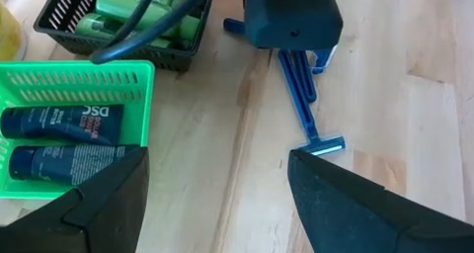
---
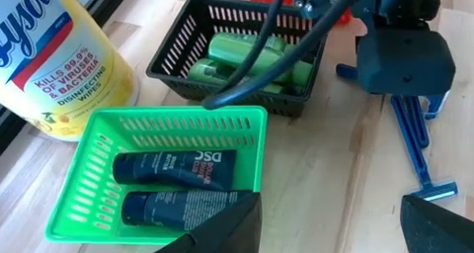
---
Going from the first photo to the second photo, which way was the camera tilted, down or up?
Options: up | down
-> up
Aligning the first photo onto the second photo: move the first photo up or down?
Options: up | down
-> down
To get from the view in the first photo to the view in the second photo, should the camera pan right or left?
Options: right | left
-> left
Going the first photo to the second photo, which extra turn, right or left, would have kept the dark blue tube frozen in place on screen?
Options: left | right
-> right
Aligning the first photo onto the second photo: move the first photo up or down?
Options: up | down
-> down
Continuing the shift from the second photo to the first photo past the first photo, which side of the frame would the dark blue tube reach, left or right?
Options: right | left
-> left
